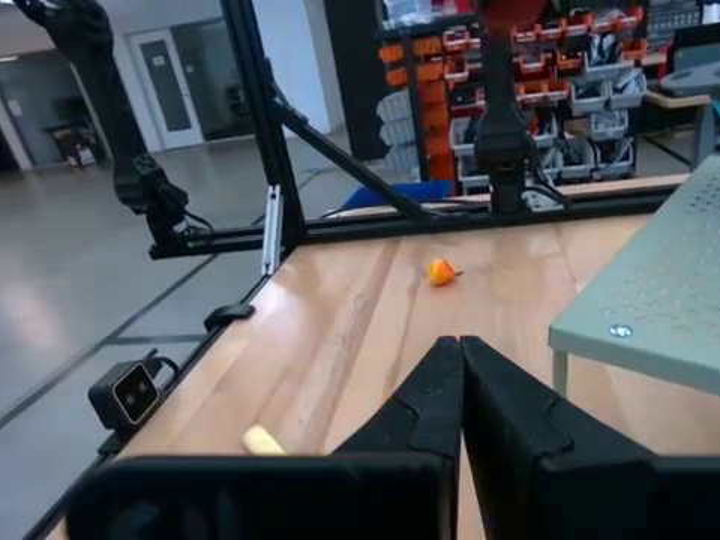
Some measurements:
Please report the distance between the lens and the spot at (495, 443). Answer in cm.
7.3 centimetres.
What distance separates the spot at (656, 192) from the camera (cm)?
70.9 centimetres.
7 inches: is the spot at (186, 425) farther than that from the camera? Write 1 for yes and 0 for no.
1
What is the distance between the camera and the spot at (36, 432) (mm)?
1960 millimetres.
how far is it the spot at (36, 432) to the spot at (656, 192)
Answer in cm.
222.3 centimetres.
